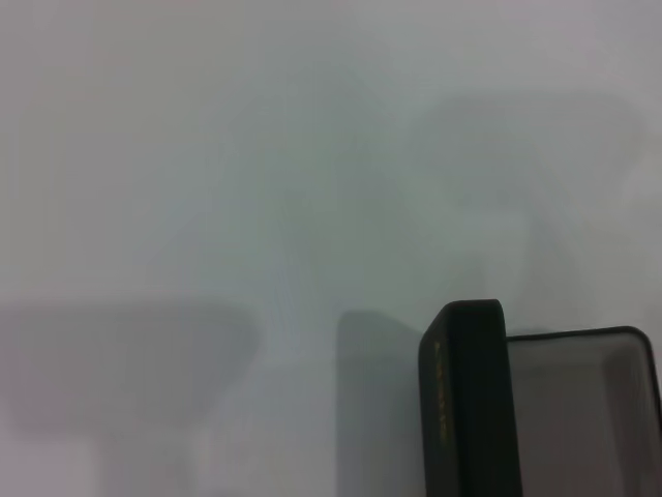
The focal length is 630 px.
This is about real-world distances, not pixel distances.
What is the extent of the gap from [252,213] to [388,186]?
0.205ft

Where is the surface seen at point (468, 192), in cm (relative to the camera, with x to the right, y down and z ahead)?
(6.5, -2.7, 28.7)

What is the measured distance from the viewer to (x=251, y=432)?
0.25 metres

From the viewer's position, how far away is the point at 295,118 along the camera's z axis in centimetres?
29.4

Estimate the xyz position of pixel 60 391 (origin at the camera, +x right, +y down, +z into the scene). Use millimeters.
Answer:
(-103, 55, 249)

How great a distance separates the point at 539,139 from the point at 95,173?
20.3 centimetres

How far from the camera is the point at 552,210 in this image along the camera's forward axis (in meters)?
0.28

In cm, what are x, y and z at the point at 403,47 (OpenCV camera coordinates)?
(3.9, -10.0, 31.0)

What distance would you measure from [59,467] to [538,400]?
0.19 meters

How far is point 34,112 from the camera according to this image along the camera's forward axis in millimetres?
289

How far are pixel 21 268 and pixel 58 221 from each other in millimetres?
25

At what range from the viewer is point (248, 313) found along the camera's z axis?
26.4 cm

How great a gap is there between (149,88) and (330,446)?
18.0 centimetres

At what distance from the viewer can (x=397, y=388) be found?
0.839 feet

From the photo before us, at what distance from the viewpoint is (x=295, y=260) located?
27.2 cm

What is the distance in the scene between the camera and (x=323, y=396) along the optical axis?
0.831 ft

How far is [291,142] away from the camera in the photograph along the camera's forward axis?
0.29 m

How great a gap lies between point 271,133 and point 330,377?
115mm
